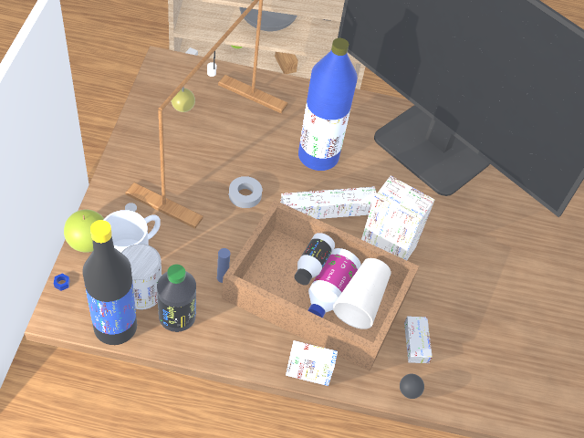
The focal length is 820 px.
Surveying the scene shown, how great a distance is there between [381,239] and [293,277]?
18.3cm

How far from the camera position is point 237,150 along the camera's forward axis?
171.9 centimetres

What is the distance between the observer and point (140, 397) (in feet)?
6.60

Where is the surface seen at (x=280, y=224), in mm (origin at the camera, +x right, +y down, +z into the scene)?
(-22, 12, 1585)

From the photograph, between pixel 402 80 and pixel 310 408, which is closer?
pixel 402 80

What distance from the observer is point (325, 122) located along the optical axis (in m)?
1.59

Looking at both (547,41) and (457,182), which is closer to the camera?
(547,41)

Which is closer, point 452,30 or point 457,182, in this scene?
point 452,30

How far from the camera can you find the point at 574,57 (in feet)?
4.49

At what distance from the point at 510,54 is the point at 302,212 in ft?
1.60

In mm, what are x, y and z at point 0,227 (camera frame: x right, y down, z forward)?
(-633, 19, 1772)

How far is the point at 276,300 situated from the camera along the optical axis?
56.18 inches

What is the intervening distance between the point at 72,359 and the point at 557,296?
1.18 m

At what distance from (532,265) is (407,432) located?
0.63m

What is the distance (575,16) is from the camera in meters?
3.07

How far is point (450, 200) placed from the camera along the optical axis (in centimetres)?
169.8

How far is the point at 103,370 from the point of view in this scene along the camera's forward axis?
204.5 cm

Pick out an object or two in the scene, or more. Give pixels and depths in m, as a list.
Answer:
- ball (411, 386): 1.395 m
- box (397, 218): 1.484 m
